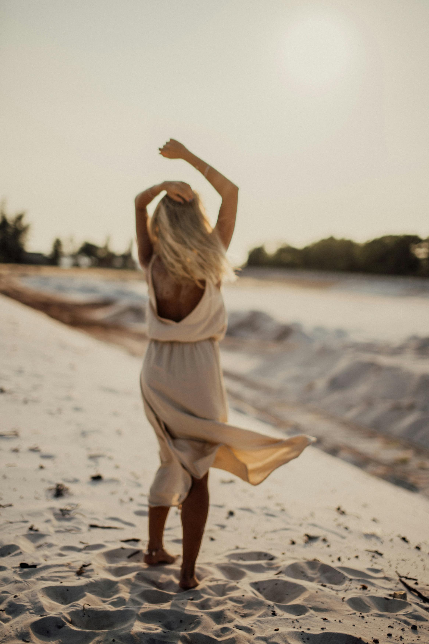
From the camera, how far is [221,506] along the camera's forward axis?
3156 mm

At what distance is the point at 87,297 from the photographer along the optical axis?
21.0 m

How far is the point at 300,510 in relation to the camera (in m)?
3.26

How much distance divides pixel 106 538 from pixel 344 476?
2.71 meters

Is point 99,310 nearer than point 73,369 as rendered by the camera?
No

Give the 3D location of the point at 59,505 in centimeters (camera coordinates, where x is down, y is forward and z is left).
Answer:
(116, 264, 98)

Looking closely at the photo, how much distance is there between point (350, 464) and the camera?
4836 mm

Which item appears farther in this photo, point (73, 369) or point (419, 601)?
point (73, 369)

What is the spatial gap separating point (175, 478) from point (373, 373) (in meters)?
6.29

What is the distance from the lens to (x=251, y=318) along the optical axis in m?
14.4

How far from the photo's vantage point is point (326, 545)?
270 cm

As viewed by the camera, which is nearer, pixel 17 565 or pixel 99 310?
pixel 17 565

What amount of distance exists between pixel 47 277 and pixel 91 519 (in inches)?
1028

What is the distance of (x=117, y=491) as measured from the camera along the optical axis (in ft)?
10.0

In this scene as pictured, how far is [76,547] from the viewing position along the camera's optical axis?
2301 millimetres

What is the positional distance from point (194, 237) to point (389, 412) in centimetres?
544

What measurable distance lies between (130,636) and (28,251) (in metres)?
53.9

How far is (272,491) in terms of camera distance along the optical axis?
3.56m

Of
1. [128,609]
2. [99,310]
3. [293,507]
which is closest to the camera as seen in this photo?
[128,609]

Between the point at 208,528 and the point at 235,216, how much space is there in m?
2.07

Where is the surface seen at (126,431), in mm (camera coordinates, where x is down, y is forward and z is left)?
(1111, 4262, 895)

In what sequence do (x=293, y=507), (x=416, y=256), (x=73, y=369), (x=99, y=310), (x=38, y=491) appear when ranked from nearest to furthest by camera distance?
(x=38, y=491) → (x=293, y=507) → (x=73, y=369) → (x=99, y=310) → (x=416, y=256)

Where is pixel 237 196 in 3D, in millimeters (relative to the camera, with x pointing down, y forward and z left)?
(-644, 2141, -117)
